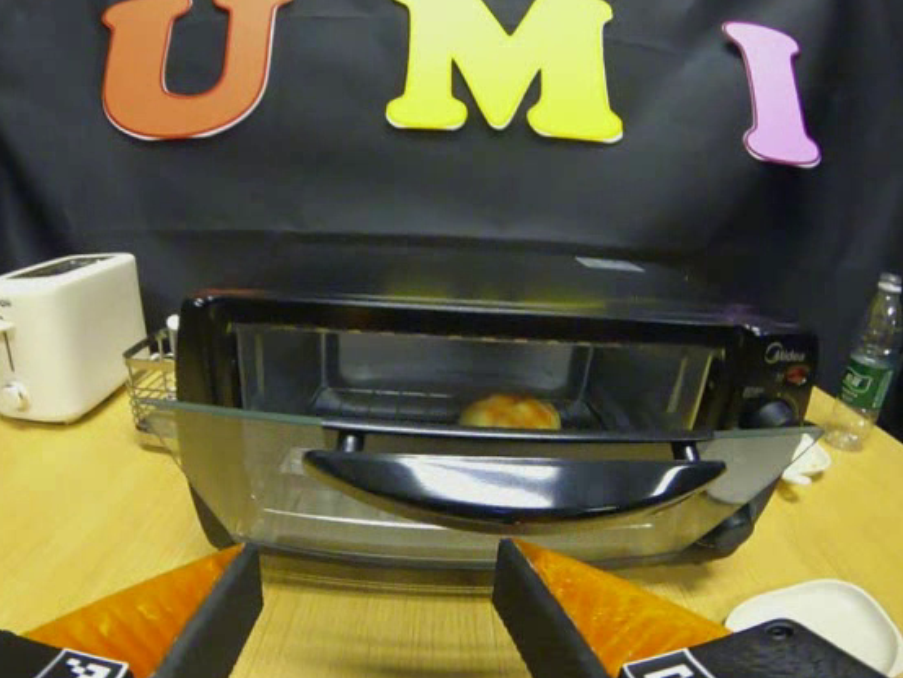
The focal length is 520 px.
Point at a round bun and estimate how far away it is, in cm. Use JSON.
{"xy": [506, 408], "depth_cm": 31.1}
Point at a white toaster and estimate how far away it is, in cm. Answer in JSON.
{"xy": [57, 310], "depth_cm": 40.6}
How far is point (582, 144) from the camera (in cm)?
63.5
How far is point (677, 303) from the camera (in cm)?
23.5
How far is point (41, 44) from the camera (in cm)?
58.1
